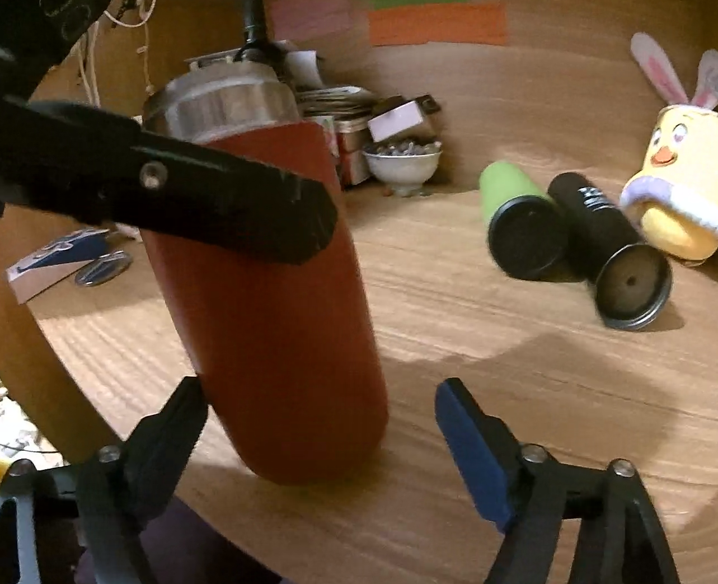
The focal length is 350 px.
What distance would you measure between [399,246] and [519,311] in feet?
0.42

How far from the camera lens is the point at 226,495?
4.49 inches

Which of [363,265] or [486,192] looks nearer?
[363,265]

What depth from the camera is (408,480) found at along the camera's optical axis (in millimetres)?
122

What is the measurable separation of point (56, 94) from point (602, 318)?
0.62m

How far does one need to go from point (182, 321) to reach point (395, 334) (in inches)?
5.37

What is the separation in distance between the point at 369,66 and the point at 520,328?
45.7cm

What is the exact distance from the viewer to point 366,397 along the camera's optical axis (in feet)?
0.36

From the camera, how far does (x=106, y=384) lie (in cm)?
16.3

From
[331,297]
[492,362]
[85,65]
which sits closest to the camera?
[331,297]

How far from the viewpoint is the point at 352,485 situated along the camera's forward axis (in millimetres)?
121

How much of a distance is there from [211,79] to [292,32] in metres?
0.56

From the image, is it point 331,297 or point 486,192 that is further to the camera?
point 486,192

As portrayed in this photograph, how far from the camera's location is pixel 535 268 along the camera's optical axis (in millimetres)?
241

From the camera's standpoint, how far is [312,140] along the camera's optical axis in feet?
0.27

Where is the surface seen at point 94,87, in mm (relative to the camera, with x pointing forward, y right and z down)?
(287, -330, -268)

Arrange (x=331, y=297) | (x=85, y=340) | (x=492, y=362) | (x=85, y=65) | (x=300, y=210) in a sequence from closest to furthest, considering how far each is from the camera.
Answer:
1. (x=300, y=210)
2. (x=331, y=297)
3. (x=492, y=362)
4. (x=85, y=340)
5. (x=85, y=65)

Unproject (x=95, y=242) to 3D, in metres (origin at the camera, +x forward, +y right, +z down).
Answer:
(0.327, -0.316, -0.062)

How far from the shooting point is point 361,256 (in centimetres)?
29.3

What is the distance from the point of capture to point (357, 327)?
0.10 m

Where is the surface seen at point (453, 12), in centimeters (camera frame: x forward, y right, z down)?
(35.3, 14.5, -38.7)

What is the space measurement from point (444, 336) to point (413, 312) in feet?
0.10

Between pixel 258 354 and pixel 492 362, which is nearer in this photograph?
pixel 258 354
